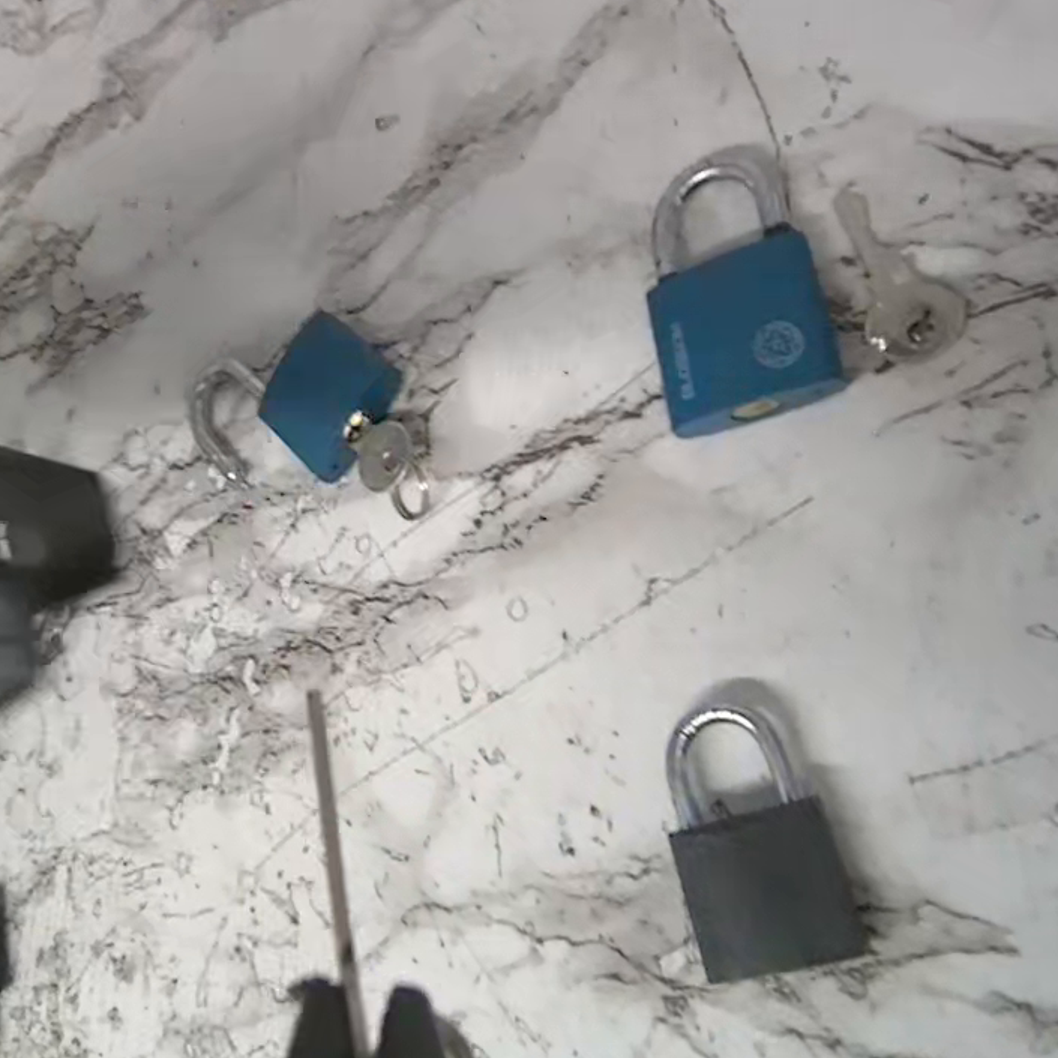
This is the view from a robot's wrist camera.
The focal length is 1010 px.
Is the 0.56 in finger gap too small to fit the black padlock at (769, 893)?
yes
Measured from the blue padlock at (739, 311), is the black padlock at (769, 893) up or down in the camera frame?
down
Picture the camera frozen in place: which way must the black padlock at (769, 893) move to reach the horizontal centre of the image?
left
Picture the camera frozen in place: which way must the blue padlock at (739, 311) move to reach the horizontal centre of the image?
left
